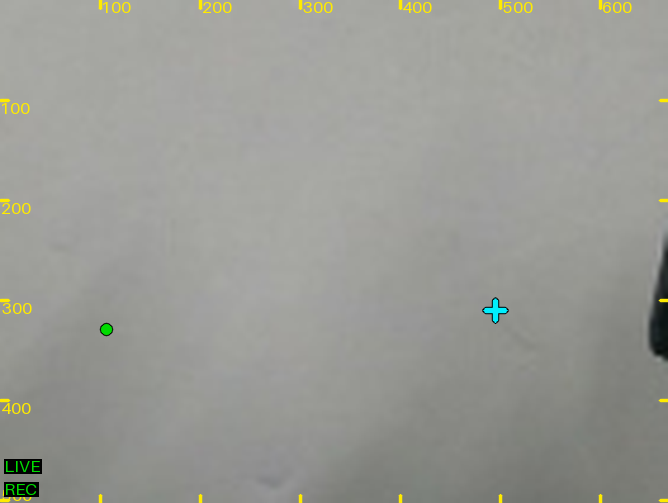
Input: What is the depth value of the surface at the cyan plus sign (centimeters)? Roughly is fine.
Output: 14 cm
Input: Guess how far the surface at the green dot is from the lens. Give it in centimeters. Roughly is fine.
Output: 15 cm
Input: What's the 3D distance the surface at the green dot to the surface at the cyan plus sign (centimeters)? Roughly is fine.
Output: 6 cm
